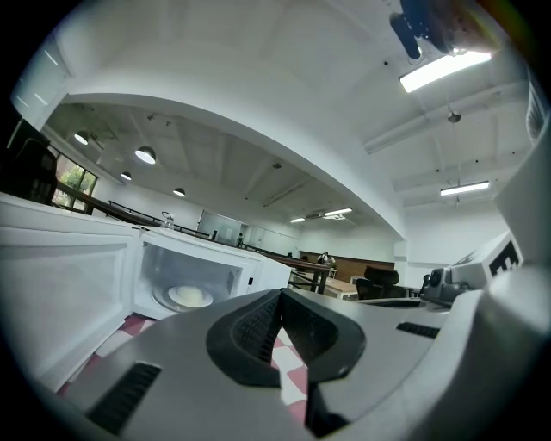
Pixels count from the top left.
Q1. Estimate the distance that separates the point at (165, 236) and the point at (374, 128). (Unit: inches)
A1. 126.9 inches

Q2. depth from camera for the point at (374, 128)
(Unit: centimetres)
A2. 180.8 centimetres

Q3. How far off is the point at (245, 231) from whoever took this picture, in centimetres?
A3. 543.9 centimetres

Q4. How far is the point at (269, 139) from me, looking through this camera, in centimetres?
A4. 124.9 centimetres

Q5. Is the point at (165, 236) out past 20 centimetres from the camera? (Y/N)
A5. Y

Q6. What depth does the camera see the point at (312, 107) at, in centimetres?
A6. 163.8 centimetres

